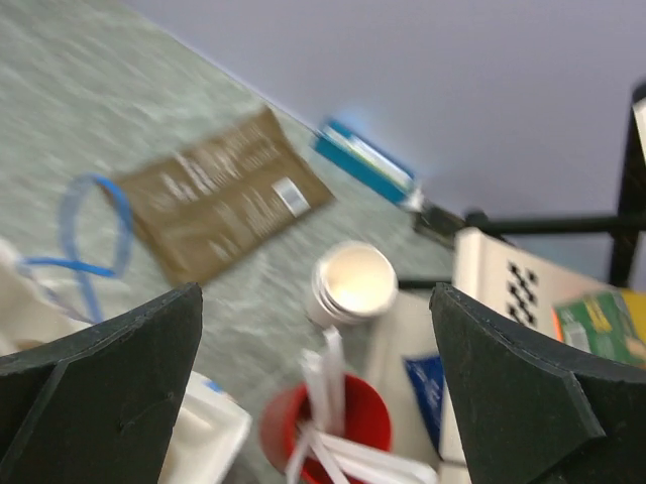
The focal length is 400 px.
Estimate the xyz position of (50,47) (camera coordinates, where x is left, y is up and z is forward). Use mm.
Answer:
(436, 300, 613)

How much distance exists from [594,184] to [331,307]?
1.398 ft

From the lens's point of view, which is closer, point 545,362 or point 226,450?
point 545,362

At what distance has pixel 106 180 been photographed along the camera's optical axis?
1.812 feet

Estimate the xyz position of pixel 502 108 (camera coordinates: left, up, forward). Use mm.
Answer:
(-237, 182, 545)

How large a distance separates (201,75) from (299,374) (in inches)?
20.70

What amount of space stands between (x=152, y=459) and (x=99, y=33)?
757 millimetres

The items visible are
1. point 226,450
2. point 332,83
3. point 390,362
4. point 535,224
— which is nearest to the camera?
point 226,450

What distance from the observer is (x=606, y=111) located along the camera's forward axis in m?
0.488

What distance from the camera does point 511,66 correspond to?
0.497 meters

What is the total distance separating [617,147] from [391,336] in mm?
393

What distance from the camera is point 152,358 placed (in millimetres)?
106

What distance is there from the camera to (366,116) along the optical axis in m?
0.656

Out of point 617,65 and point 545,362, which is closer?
point 545,362

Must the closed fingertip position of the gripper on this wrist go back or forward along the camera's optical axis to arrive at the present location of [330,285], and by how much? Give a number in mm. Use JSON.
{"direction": "forward", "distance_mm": 300}

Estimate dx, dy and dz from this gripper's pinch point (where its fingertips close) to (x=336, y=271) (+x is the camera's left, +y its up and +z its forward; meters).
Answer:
(-0.012, -0.018, 0.313)

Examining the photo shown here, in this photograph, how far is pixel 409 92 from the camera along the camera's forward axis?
0.589m

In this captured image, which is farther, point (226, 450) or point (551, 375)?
point (226, 450)

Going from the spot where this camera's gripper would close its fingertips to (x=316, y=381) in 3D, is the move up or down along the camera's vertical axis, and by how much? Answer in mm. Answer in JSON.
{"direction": "down", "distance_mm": 108}

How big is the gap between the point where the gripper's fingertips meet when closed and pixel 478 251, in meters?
0.320

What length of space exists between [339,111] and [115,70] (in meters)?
0.369

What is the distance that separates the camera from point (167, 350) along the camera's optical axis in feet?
0.377

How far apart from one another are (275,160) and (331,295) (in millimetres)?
283

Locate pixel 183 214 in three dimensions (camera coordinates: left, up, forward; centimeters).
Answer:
(20.2, 3.5, 54.4)

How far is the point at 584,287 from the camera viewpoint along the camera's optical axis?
17.89 inches

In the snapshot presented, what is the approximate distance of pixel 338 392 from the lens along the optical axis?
1.304ft

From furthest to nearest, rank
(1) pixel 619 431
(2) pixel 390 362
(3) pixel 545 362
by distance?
(2) pixel 390 362
(3) pixel 545 362
(1) pixel 619 431
